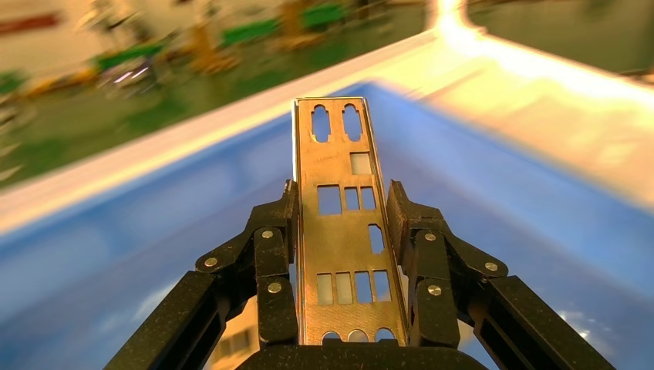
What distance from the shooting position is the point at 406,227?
130 mm

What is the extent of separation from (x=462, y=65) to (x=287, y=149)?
38.5cm

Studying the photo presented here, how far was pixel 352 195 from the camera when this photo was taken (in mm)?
165

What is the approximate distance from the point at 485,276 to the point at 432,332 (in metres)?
0.03

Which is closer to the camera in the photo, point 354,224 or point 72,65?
point 354,224

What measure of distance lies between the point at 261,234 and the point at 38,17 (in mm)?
3500

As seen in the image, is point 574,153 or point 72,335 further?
point 574,153

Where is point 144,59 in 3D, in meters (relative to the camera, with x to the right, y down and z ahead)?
(-1.590, -1.124, 2.890)

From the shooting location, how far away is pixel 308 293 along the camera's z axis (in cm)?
13.5

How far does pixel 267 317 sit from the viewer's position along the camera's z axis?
0.09 m

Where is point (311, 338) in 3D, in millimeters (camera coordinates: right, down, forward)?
(-6, 56, 125)

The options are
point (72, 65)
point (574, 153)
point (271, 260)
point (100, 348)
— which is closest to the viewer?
point (271, 260)

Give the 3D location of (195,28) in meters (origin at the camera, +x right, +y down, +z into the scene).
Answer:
(-1.168, -1.416, 2.942)

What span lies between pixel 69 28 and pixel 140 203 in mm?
3245

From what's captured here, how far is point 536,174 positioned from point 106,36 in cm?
340.9

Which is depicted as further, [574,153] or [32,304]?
[574,153]

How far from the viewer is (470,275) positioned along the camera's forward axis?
106 mm

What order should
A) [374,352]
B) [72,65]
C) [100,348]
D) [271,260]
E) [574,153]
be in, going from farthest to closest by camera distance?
[72,65], [574,153], [100,348], [271,260], [374,352]

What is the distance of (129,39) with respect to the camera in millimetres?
2817

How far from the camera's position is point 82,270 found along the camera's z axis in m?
0.30

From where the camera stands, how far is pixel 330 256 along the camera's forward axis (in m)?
0.14

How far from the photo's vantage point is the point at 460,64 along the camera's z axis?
23.29 inches

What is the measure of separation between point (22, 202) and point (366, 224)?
0.43m
